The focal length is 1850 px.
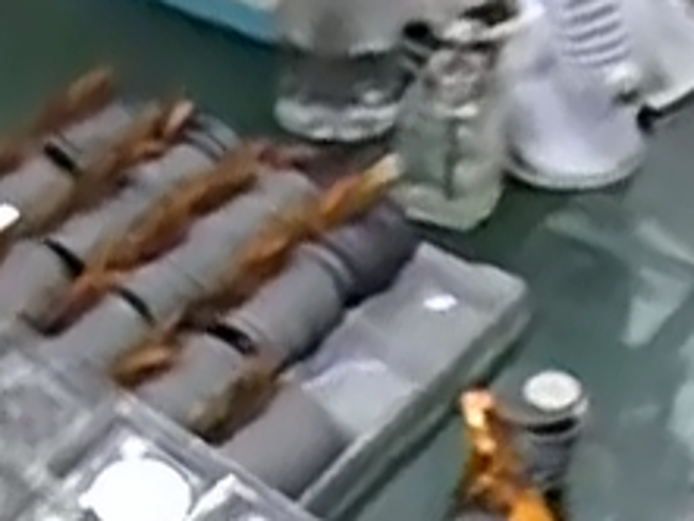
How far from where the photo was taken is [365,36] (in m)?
1.195

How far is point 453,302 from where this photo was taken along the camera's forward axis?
1034 millimetres

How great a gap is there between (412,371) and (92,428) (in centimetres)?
20.7

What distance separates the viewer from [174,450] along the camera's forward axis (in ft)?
2.802

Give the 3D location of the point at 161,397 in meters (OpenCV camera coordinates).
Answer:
(-0.091, 0.067, 0.902)

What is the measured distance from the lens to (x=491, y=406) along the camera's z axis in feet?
2.960

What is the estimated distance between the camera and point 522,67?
1.157 meters

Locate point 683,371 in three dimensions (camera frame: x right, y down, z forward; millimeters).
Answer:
(184, 62, 1032)

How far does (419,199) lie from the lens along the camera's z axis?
3.721ft

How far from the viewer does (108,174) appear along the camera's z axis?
3.437ft

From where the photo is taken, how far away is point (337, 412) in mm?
950

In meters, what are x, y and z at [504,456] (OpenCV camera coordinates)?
(0.075, 0.095, 0.895)

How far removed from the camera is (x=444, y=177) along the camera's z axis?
1135mm
